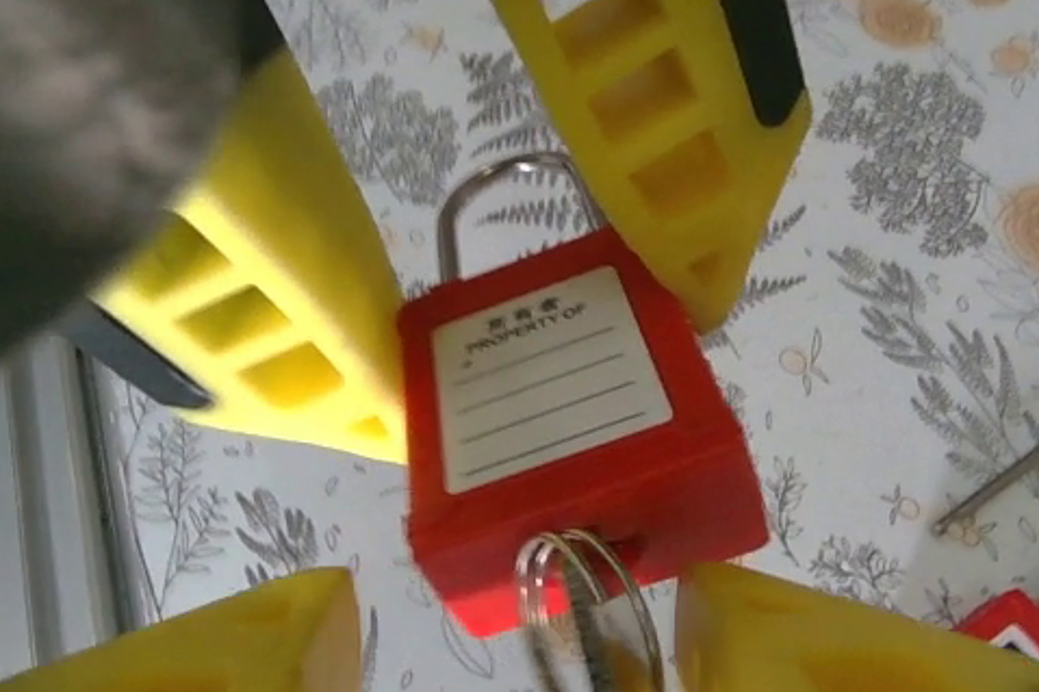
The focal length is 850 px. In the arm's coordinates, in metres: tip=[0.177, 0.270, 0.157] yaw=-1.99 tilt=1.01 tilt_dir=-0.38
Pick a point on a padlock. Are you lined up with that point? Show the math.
Padlock: at (567, 404)
Where the gripper would land if lowered straight down: (518, 606)
Offset right in the picture ≈ 0.007 m
Offset up in the picture ≈ 0.022 m
Picture right, in the arm's axes = (cos(yaw), sin(yaw)) = (cos(-1.99), sin(-1.99)) = (-0.407, -0.913)
Picture up, in the arm's axes = (-sin(yaw), cos(yaw)) = (0.913, -0.407)
Move = offset right * picture right + offset up * picture up = 0.007 * (-0.407, -0.913) + 0.022 * (0.913, -0.407) = (0.017, -0.015) m
New position = tip + move = (0.177, 0.270) + (0.017, -0.015) = (0.194, 0.255) m
Distance to move = sqrt(0.017^2 + (-0.015)^2) = 0.023 m
Lined up (within 0.02 m)? 0.023 >= 0.02, so no
